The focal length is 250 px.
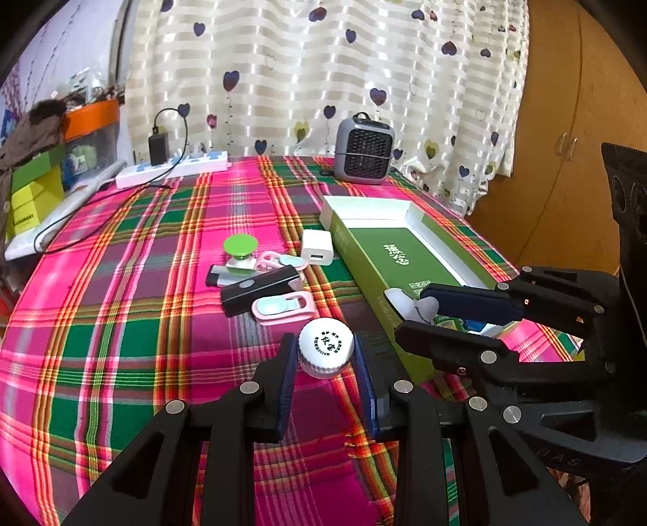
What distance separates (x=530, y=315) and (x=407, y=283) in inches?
6.29

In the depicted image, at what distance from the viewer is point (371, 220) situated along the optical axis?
1.152 ft

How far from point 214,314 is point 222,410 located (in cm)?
14.3

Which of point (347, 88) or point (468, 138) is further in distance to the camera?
point (468, 138)

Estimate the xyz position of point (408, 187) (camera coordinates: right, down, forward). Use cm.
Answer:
(20.0, -20.4, 53.1)

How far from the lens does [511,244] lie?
2.756 ft

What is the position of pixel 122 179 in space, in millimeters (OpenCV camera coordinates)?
(-409, -197, 358)

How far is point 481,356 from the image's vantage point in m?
0.08

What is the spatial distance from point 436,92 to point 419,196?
52.7 centimetres

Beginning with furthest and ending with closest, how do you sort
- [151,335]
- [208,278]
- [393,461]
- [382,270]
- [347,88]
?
[347,88]
[382,270]
[208,278]
[151,335]
[393,461]

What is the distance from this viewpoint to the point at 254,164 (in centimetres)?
49.8

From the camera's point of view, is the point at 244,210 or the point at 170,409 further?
the point at 244,210

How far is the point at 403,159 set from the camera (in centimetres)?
84.0

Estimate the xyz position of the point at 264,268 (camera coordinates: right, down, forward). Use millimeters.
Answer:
(-55, -7, 229)

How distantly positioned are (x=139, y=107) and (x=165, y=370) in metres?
0.73

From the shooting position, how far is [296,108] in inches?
24.45

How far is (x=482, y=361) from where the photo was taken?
7.8 cm

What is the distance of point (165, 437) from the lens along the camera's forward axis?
0.05m

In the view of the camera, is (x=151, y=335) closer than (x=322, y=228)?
Yes

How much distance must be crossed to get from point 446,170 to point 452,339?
933 millimetres

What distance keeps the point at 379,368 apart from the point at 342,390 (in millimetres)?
86

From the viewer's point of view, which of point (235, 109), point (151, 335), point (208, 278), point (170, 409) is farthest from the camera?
point (235, 109)

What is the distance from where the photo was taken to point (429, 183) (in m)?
0.90
